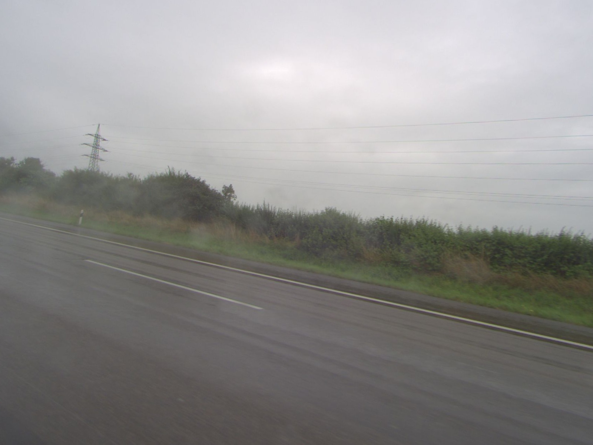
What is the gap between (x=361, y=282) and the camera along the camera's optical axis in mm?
13477

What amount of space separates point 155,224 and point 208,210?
4.40 m

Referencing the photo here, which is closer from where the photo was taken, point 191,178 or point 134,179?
point 191,178

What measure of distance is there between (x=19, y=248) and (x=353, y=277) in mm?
44344

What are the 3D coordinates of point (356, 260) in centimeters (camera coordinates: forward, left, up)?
(1759, -293, -176)

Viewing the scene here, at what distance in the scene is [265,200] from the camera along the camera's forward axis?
76.6ft

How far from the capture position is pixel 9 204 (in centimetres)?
3746

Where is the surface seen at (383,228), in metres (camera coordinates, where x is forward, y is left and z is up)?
(18.44, -4.41, -0.31)

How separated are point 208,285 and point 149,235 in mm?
15211

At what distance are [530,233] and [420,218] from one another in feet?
16.1

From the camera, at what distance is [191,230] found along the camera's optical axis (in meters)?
23.8

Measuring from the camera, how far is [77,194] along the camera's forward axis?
1401 inches

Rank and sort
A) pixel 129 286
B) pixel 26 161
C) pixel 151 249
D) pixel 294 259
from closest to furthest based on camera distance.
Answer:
1. pixel 129 286
2. pixel 151 249
3. pixel 294 259
4. pixel 26 161

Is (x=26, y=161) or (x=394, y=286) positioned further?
(x=26, y=161)

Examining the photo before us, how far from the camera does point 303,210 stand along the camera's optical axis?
22353 mm

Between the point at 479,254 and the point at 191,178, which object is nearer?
the point at 479,254

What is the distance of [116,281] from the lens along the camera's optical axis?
24.3ft

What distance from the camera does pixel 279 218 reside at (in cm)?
2268

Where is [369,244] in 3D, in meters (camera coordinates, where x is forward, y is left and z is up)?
(18.86, -3.80, -1.09)

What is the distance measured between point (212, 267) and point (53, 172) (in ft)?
136

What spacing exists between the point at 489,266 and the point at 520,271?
45.5 inches

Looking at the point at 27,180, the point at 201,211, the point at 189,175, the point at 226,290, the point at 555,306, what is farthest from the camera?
the point at 27,180

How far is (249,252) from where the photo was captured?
18491 millimetres
